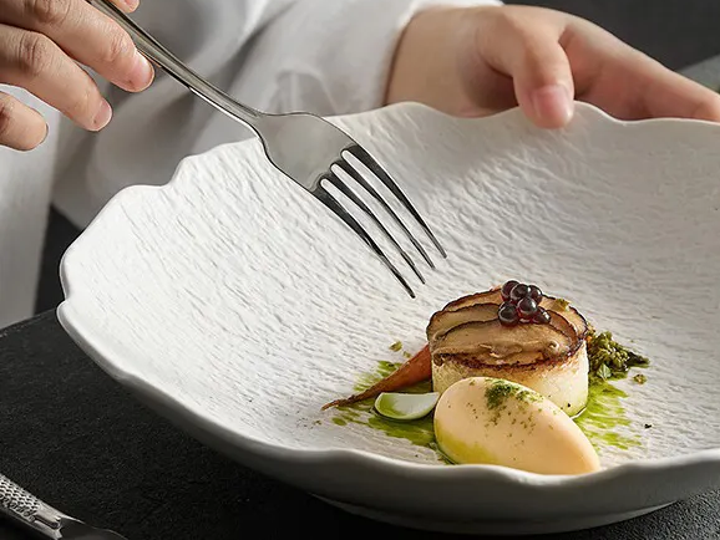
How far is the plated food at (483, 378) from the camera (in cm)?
84.3
